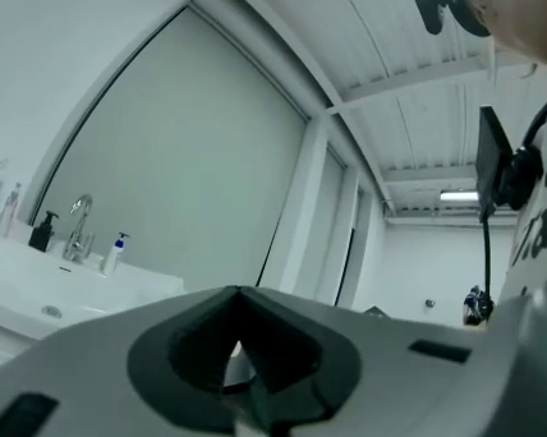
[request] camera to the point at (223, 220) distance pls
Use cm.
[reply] 126.7 centimeters.
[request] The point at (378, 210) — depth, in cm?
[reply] 353.7 centimeters.
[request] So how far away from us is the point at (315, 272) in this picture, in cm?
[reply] 224.0 centimeters.
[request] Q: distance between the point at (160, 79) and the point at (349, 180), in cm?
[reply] 245.1 centimeters.
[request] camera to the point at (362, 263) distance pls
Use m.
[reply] 2.938 meters.
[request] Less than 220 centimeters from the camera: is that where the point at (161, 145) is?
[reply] Yes.
